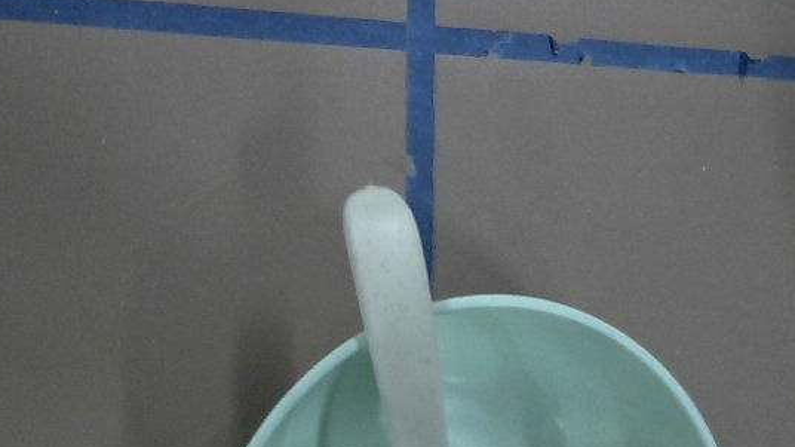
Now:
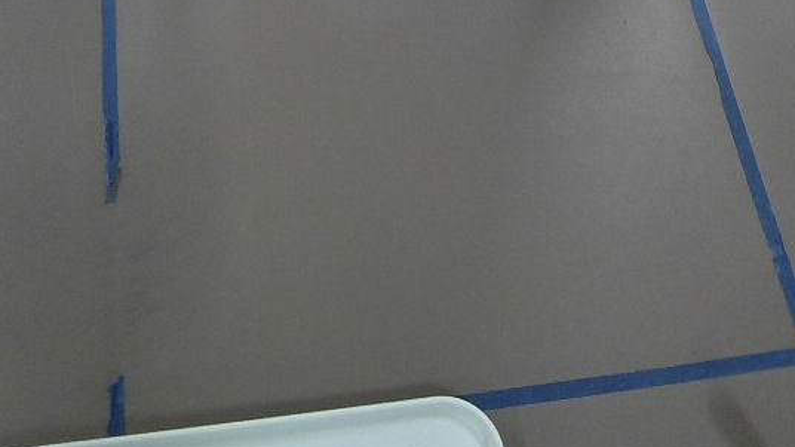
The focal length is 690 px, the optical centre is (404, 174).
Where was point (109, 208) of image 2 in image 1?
out of view
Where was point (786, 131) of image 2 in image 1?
out of view
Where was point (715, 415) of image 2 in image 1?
[225, 96]
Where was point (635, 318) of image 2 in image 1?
out of view
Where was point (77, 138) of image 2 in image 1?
out of view
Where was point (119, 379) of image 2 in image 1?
out of view
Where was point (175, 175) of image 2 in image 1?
out of view
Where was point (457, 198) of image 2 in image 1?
out of view
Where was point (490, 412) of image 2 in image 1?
out of view
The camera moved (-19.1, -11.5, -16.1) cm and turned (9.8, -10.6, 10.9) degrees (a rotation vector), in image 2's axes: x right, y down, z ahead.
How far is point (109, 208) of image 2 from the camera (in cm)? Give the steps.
Same point in image 1: out of view, so can't triangulate
Depth by eye ≈ 42.5 cm
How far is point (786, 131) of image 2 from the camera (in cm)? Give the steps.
Same point in image 1: out of view, so can't triangulate
Depth by eye ≈ 43.9 cm
